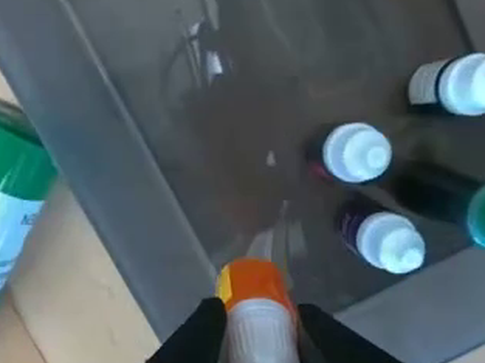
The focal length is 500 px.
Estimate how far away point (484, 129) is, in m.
0.192
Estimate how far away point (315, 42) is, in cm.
18.3
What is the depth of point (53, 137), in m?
0.187
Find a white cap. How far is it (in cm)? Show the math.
Pixel: (355, 146)
Edge pixels: (323, 152), (391, 152)
Apparent size = 391 - 323 = 68 px
Physical size ≈ 2.1 cm
Distance from the camera = focal length · physical size / apparent size = 500 · 2.1 / 68 = 15.4 cm
